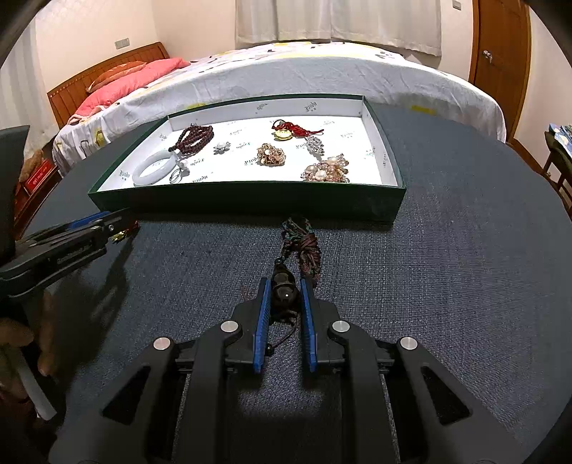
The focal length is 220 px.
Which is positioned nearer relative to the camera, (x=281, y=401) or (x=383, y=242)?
(x=281, y=401)

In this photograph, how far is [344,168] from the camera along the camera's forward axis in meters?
0.179

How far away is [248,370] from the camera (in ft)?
0.208

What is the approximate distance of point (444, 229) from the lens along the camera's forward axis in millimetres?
145

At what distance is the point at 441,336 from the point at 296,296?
94 mm

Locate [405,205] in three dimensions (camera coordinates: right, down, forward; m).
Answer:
(0.101, -0.021, 0.166)

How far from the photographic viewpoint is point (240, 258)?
0.149 metres

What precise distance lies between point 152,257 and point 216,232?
0.060m

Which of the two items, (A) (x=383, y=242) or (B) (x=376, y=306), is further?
(A) (x=383, y=242)

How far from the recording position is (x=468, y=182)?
0.180 m

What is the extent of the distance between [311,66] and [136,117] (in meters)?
0.583

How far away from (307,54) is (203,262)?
58.8 cm

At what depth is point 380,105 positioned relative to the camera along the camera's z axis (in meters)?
0.358

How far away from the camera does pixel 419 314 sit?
4.23 inches

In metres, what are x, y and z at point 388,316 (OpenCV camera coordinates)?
(0.059, 0.050, 0.111)

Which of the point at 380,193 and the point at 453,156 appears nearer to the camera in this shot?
the point at 380,193

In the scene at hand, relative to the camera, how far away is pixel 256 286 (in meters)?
0.134
